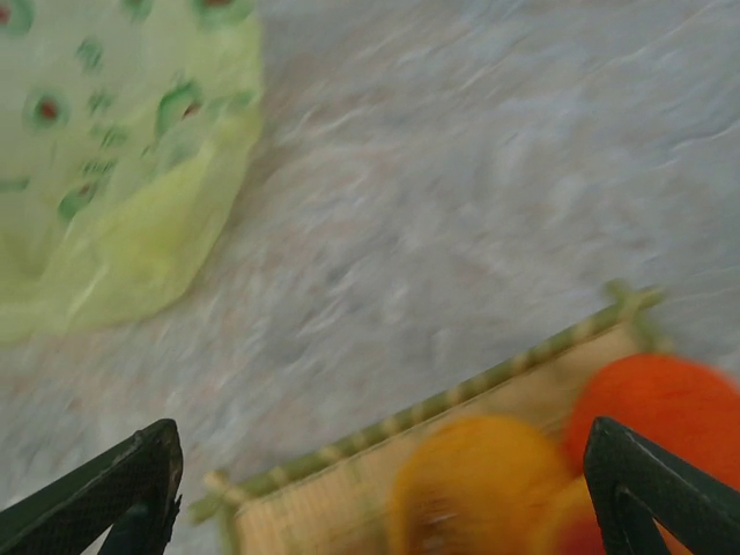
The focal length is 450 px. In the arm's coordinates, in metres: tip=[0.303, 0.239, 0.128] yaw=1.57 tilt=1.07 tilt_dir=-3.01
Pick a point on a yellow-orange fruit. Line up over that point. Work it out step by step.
Yellow-orange fruit: at (480, 480)
Where the gripper would land: (448, 515)
Offset right in the picture: about 0.018 m
Offset up in the picture: about 0.001 m
Picture right, in the arm's axes = (cos(yaw), sin(yaw)) = (cos(1.57), sin(1.57)) = (0.001, 1.000)
Picture up, in the arm's axes = (-sin(yaw), cos(yaw)) = (-1.000, 0.001)
Move = offset right * picture right + offset up * picture up = 0.018 * (0.001, 1.000) + 0.001 * (-1.000, 0.001) = (-0.001, 0.018) m
New position = tip + move = (0.303, 0.239) + (-0.001, 0.018) = (0.302, 0.257) m
Length of the move = sqrt((-0.001)^2 + 0.018^2) = 0.018 m
Lined up before the move (within 0.02 m)? 0.018 < 0.02, so yes
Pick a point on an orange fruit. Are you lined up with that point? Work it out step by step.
Orange fruit: at (661, 405)
Where the gripper would land: (448, 515)
Offset right in the picture: about 0.076 m
Offset up in the picture: about 0.022 m
Picture right, in the arm's axes = (cos(yaw), sin(yaw)) = (cos(1.57), sin(1.57)) = (0.001, 1.000)
Picture up, in the arm's axes = (-sin(yaw), cos(yaw)) = (-1.000, 0.001)
Move = offset right * picture right + offset up * picture up = 0.076 * (0.001, 1.000) + 0.022 * (-1.000, 0.001) = (-0.022, 0.076) m
New position = tip + move = (0.303, 0.239) + (-0.022, 0.076) = (0.281, 0.315) m
Length of the move = sqrt((-0.022)^2 + 0.076^2) = 0.079 m
Lined up (within 0.02 m)? 0.079 >= 0.02, so no
